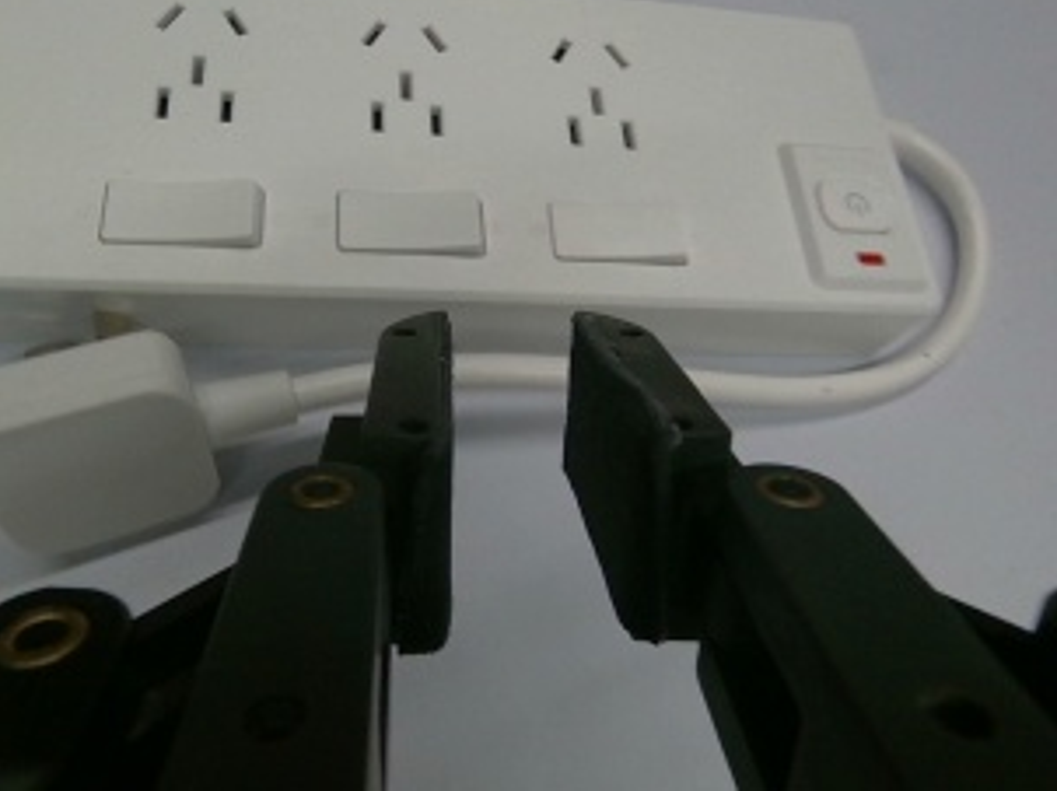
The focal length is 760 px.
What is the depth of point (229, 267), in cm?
14.4
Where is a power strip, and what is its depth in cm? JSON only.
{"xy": [271, 152], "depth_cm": 15.4}
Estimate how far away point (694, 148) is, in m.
0.174
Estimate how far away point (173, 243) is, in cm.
14.3
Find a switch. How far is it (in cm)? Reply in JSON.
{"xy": [204, 215], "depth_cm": 14.6}
